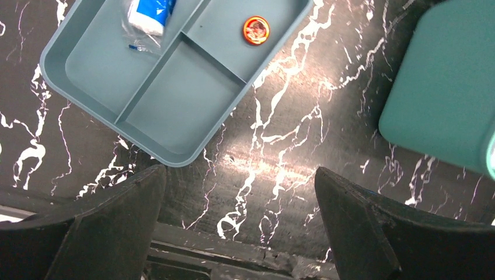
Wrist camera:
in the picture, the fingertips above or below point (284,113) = below
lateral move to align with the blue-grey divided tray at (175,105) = 2.6 in to the left
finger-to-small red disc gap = 6.1 in
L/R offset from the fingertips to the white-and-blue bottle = 2.9 in to the left
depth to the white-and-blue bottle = 8.2 in
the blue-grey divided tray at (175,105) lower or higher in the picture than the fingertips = higher
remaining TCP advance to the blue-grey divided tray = 4.3 in
